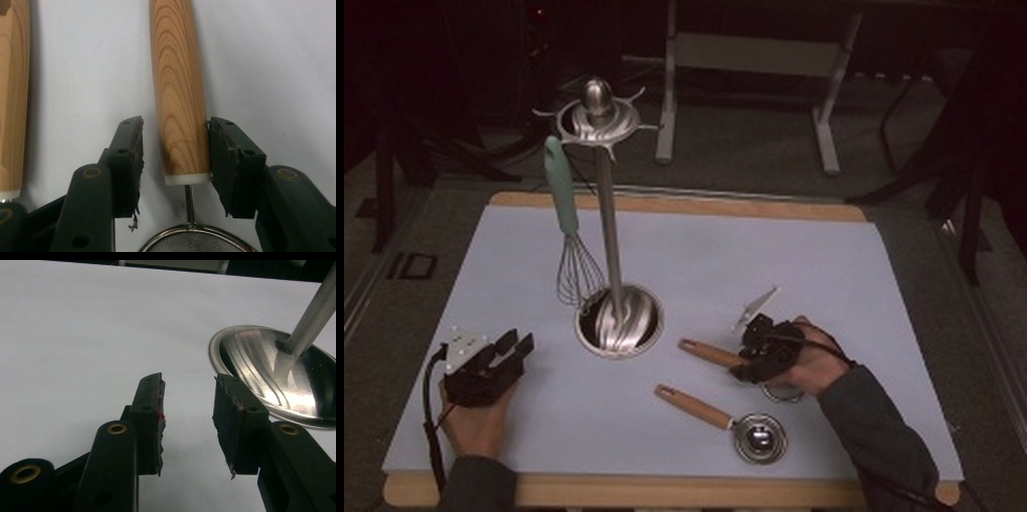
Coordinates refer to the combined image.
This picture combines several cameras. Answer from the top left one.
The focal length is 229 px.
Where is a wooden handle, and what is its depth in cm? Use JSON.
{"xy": [179, 89], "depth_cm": 11.1}
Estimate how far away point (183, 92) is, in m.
0.11
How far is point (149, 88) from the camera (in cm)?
12.8
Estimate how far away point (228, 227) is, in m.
0.12
